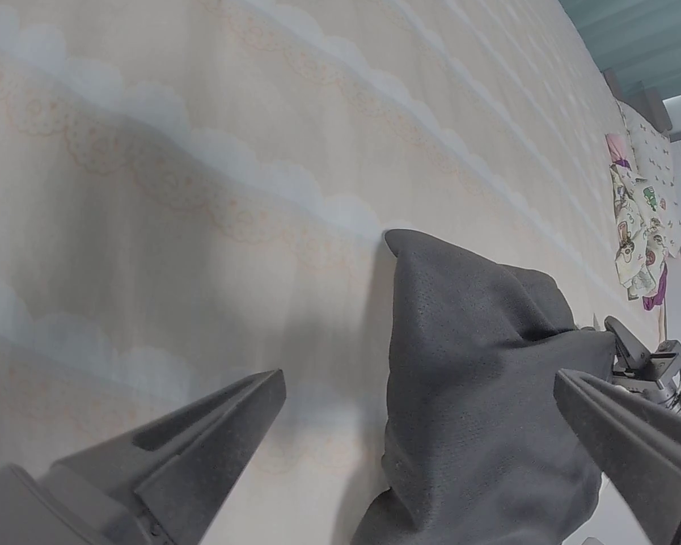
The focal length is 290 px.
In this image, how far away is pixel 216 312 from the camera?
9.7cm

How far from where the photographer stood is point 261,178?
0.348ft

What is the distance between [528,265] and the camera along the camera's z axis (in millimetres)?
197

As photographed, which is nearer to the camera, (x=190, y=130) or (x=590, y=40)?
(x=190, y=130)

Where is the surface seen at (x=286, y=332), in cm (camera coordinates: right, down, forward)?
(-2.0, 2.2, 10.8)

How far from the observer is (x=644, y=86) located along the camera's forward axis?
35.13 inches

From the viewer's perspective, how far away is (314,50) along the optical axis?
11.7 cm

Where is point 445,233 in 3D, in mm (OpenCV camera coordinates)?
(56, -21, 152)

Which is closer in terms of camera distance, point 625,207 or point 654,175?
point 625,207

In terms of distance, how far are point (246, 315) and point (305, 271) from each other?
2.7 centimetres

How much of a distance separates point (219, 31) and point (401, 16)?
0.405 feet

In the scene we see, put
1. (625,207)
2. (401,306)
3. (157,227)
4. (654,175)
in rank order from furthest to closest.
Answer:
(654,175), (625,207), (401,306), (157,227)

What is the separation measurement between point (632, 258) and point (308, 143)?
60.2 centimetres

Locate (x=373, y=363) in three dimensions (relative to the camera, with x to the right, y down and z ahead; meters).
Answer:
(0.013, 0.039, 0.124)

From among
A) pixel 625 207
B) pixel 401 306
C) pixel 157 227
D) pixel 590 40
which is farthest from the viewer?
pixel 590 40

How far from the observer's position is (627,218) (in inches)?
15.00

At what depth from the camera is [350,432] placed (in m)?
0.12

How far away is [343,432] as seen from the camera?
0.12 m

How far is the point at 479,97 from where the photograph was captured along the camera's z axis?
184 millimetres

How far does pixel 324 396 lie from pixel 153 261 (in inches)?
2.97

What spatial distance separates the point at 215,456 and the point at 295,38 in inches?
6.14

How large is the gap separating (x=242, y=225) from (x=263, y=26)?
0.09 meters

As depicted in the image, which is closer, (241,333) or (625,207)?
(241,333)
